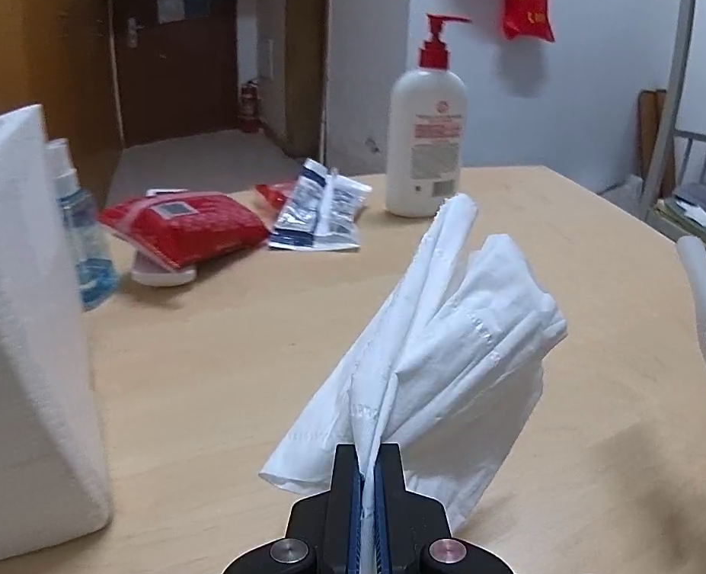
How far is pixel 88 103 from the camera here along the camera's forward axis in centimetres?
217.3

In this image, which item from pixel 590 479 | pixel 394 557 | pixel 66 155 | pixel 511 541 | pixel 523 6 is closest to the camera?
pixel 394 557

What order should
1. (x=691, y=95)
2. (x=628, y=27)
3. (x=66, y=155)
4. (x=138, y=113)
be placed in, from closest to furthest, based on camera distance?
(x=66, y=155)
(x=628, y=27)
(x=691, y=95)
(x=138, y=113)

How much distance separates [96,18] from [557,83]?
2.781m

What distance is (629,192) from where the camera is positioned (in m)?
2.021

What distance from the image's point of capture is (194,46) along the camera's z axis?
133.81 inches

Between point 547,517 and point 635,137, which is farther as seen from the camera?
point 635,137

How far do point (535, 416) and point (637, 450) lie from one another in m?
0.065

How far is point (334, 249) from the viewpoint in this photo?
1.303 ft

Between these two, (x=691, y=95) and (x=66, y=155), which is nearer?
(x=66, y=155)

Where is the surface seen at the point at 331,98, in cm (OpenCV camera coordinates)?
(-10.9, -94.9, 223.1)

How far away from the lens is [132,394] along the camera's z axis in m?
0.248

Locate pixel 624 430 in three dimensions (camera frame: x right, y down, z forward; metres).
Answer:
(0.157, 0.079, 0.229)

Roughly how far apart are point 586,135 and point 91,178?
8.054 ft

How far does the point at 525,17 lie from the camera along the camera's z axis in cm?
145.4

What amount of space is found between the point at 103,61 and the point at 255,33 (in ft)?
4.414

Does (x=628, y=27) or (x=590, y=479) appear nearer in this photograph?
(x=590, y=479)

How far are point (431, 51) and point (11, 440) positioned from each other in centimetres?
41.5

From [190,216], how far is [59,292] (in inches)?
5.38

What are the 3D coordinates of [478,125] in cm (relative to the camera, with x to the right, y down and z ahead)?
(48.7, -64.5, 173.1)

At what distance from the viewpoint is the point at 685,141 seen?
1.832m

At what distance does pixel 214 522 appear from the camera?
7.21 inches

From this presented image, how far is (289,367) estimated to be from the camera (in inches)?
10.70
